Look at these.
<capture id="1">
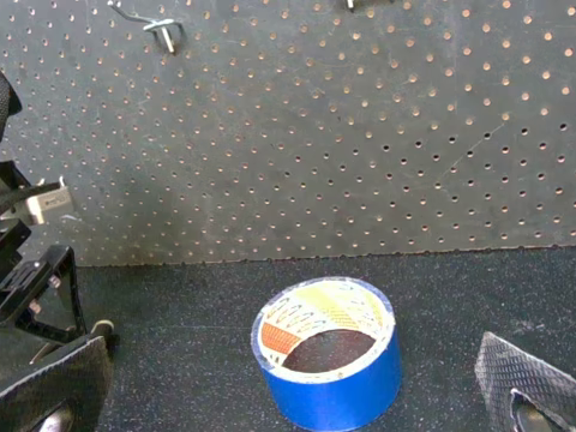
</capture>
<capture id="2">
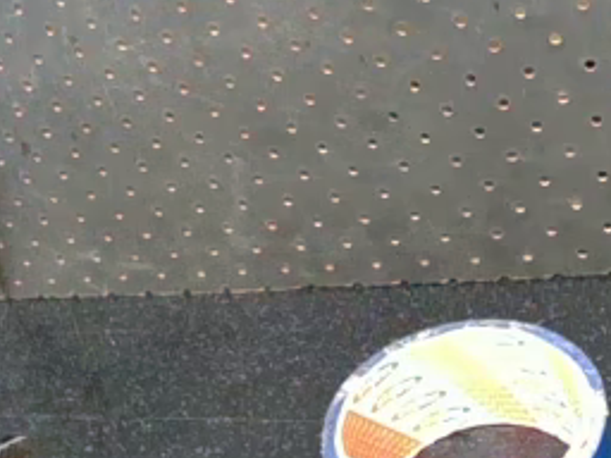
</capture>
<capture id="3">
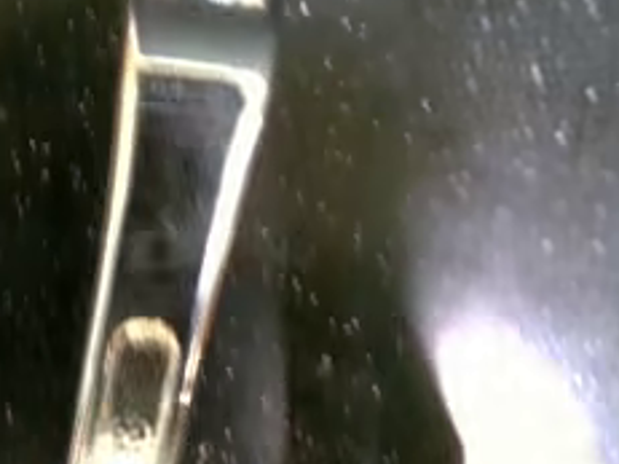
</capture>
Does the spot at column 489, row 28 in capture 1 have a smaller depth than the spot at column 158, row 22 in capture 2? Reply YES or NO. YES
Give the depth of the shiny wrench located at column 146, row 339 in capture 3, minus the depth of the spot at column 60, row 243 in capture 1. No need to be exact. -39 cm
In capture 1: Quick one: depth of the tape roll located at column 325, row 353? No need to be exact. 29 cm
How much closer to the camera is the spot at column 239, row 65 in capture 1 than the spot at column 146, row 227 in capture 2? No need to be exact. 12 cm
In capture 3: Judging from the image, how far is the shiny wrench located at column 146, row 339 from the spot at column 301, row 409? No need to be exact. 2 cm
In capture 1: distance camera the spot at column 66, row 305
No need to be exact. 29 cm
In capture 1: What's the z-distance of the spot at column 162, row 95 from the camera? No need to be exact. 36 cm
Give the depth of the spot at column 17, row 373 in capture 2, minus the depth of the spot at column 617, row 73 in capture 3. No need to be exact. 33 cm
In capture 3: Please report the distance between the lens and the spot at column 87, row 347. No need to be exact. 9 cm
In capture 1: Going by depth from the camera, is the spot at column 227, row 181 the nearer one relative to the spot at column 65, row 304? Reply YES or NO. NO
